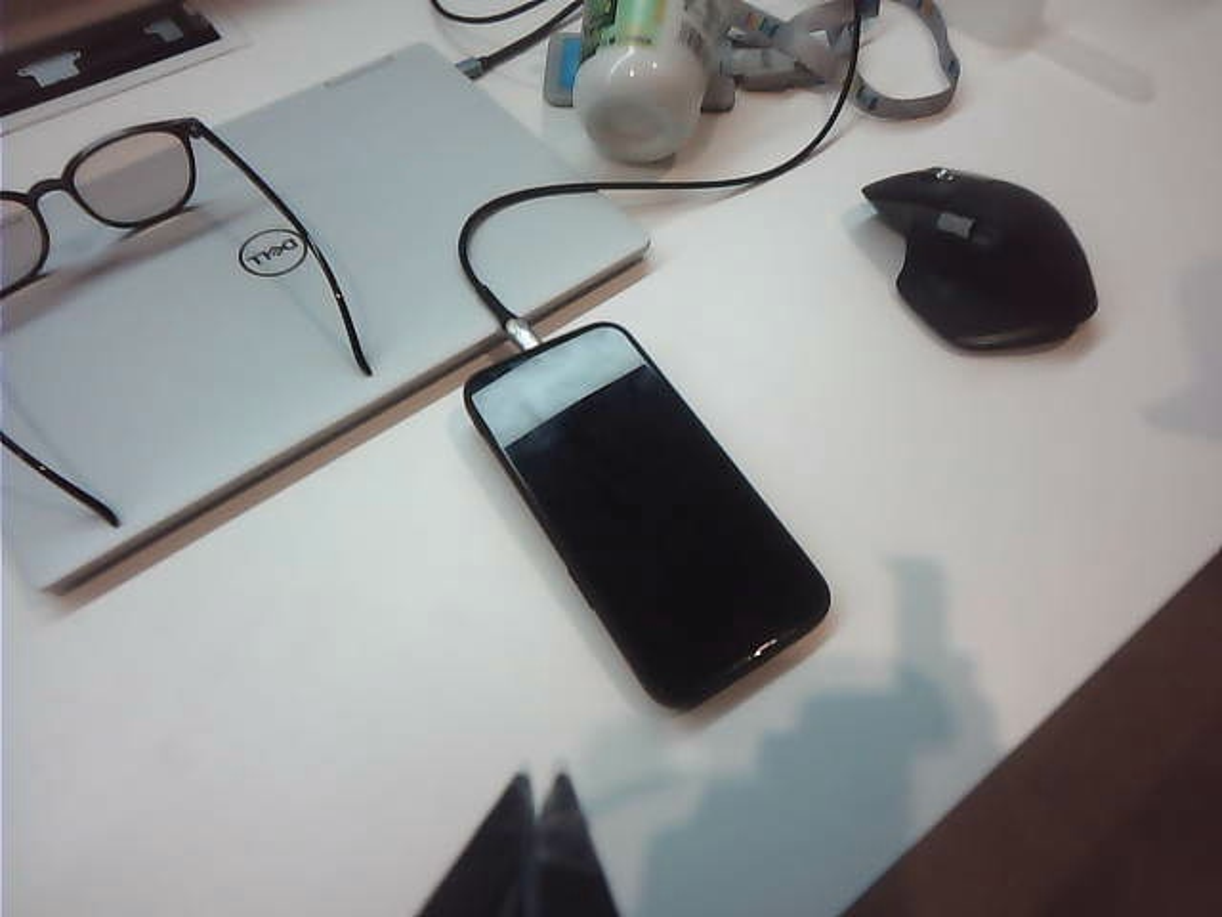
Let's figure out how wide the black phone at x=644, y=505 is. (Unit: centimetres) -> 8.1 centimetres wide.
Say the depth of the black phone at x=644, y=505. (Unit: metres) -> I'd say 0.342 metres.
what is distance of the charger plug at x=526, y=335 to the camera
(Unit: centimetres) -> About 38.4 centimetres.
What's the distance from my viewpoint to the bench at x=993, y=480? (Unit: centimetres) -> The depth is 36.9 centimetres.
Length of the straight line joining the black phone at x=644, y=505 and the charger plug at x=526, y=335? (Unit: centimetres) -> Approximately 9.9 centimetres.
